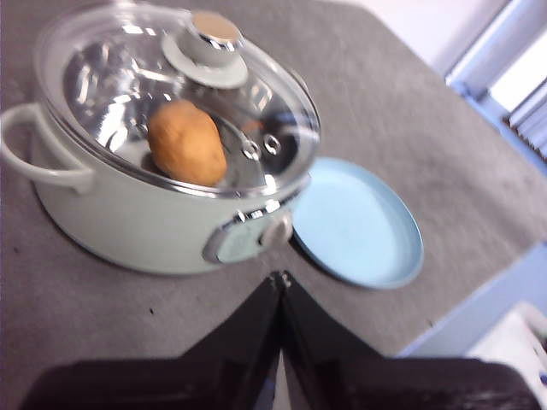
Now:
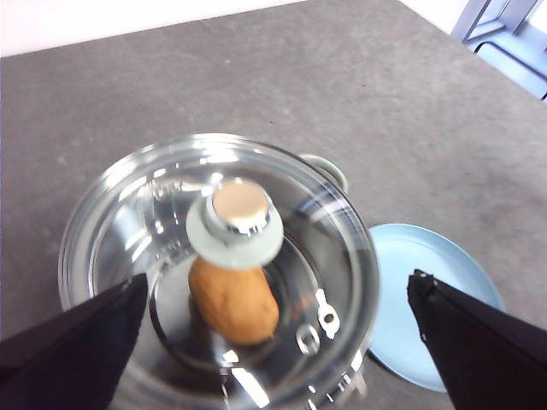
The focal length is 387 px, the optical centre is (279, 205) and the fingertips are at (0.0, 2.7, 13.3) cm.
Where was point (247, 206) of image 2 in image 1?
[221, 32]
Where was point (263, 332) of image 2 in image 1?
[210, 175]
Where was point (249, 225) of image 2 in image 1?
[220, 42]
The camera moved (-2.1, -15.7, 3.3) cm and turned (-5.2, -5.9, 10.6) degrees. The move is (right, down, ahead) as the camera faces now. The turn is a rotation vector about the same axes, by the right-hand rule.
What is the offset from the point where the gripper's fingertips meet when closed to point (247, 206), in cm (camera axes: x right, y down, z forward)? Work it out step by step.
Same point in image 1: (221, 32)
Lens distortion: small
Corrected for the turn = (221, 32) rotated by (5.2, 5.9, -10.6) degrees = (224, 2)
Disparity in y = 2 − 206 = -204 px
Pixels from centre = 2 − 205 = -203 px
Depth = (focal length × move down − pixels from centre × move ahead) / disparity = (387 × (-15.7) − (-203) × 3.3) / (-204) = (-6075.9 − (-669.9)) / (-204) = -5406 / (-204) = 26.5 cm
Right of the camera = (x − centre x) × depth / focal length = (247 − 279) × 26.5 / 387 = -2.2 cm
Down from the camera = (y − centre y) × depth / focal length = (206 − 205) × 26.5 / 387 = 0.1 cm
From the fingertips = (right, down, depth) − fingertips = (-2.2, 0.1, 26.5) − (0.0, 2.7, 13.3) = (-2.2, -2.6, 13.2) cm
Between the fingers? no
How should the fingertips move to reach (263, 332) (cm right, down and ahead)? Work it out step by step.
Same point in image 1: (210, 175)
Lens distortion: small
Corrected for the turn = (210, 175) rotated by (5.2, 5.9, -10.6) degrees = (242, 150)
Disparity in y = 150 − 332 = -182 px
Pixels from centre = 150 − 205 = -55 px
Depth = (focal length × move down − pixels from centre × move ahead) / disparity = (387 × (-15.7) − (-55) × 3.3) / (-182) = (-6075.9 − (-181.5)) / (-182) = -5894.4 / (-182) = 32.4 cm
Right of the camera = (x − centre x) × depth / focal length = (263 − 279) × 32.4 / 387 = -1.3 cm
Down from the camera = (y − centre y) × depth / focal length = (332 − 205) × 32.4 / 387 = 10.6 cm
From the fingertips = (right, down, depth) − fingertips = (-1.3, 10.6, 32.4) − (0.0, 2.7, 13.3) = (-1.3, 7.9, 19.1) cm
Between the fingers? no
